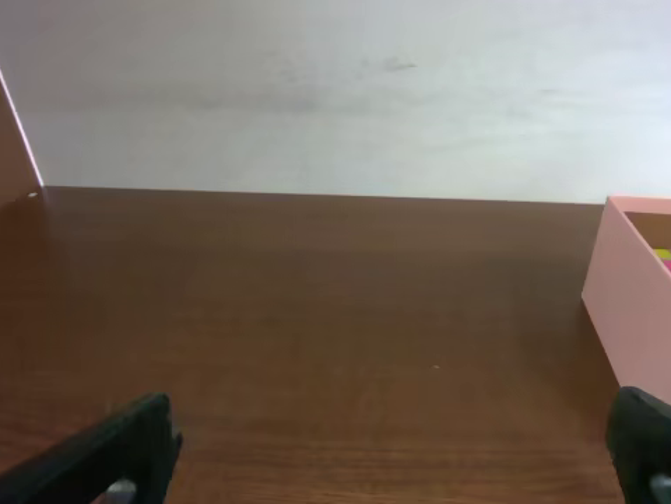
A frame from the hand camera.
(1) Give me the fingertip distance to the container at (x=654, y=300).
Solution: 9.9 in from the fingertips.
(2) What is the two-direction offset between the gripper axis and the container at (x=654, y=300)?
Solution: Move the gripper 6.4 in right and 3.2 in down.
